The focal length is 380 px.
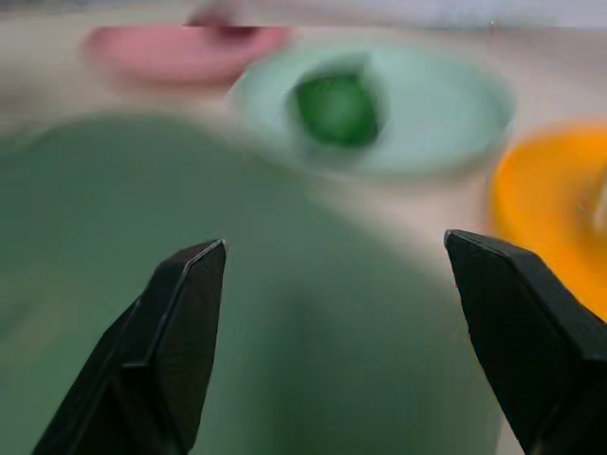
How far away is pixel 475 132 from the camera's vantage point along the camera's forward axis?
24.3 centimetres

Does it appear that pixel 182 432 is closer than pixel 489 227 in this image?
Yes

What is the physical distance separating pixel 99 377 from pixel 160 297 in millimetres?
16

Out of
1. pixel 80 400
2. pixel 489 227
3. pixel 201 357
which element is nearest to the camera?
pixel 80 400

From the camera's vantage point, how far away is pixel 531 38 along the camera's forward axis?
44.4cm

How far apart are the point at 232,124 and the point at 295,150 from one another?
6.1 centimetres

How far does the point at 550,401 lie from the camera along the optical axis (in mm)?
62

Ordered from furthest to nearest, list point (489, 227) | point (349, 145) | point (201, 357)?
point (349, 145) → point (489, 227) → point (201, 357)

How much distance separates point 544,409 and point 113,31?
47.1 cm

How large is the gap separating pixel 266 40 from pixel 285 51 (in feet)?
0.117

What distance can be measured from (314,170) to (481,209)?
96 mm

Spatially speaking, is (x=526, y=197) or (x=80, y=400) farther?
(x=526, y=197)

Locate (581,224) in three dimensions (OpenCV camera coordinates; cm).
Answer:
(14.6, -0.2, 19.3)

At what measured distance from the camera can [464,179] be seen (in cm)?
22.6

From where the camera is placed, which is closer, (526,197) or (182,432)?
(182,432)

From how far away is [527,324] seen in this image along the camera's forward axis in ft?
0.216

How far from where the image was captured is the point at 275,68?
0.318 m

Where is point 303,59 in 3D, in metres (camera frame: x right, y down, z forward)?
(0.004, -0.149, 0.330)

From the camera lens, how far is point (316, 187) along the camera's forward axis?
220mm

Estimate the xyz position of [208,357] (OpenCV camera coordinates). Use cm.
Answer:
(-2.0, 2.8, 8.0)

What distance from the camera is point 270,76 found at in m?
0.314

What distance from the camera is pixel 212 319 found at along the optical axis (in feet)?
0.282

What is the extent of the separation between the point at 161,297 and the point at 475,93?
0.283 metres
